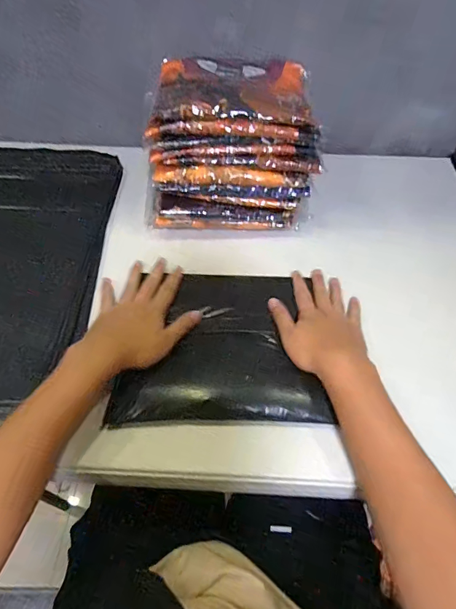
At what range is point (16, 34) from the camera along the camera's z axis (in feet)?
1.887

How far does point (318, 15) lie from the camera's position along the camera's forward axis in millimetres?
614

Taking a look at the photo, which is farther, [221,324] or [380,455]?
[221,324]

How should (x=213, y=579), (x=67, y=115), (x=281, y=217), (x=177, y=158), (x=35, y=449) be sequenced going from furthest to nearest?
(x=67, y=115) → (x=281, y=217) → (x=177, y=158) → (x=213, y=579) → (x=35, y=449)

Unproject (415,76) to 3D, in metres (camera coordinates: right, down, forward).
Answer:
(0.324, -0.394, 0.659)

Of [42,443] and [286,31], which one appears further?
[286,31]

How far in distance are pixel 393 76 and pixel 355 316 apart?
0.456 m

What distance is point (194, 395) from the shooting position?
43.8 cm

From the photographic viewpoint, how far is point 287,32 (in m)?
0.628

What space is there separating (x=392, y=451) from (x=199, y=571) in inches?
10.08

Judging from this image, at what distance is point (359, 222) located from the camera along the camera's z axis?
2.165 feet

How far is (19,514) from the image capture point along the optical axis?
0.360 meters

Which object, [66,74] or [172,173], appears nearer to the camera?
[172,173]

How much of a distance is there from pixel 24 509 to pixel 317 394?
31.9 cm

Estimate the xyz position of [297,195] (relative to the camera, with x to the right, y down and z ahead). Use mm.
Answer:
(105, -164, 575)

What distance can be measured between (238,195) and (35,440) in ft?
1.349

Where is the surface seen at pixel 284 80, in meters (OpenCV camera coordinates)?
(0.086, -0.343, 0.582)

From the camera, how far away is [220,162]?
0.535 metres

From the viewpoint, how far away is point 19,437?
1.190 ft

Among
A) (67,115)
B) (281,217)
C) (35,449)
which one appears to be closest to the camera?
(35,449)

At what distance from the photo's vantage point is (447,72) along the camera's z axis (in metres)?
0.649

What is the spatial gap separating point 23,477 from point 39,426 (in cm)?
4.8

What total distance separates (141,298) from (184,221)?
157mm
